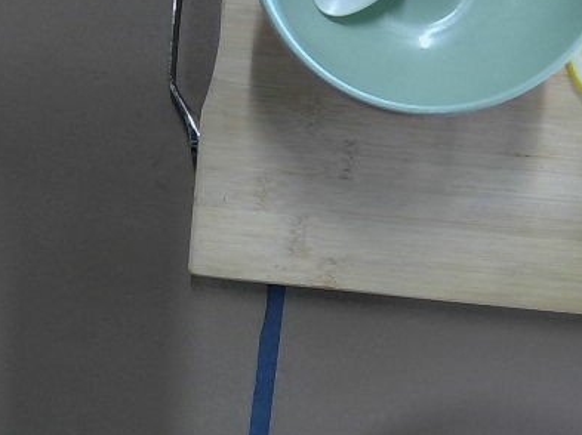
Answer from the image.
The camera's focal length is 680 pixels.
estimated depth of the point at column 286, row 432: 0.346 m
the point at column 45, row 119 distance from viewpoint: 0.333 m
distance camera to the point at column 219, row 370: 0.342 m
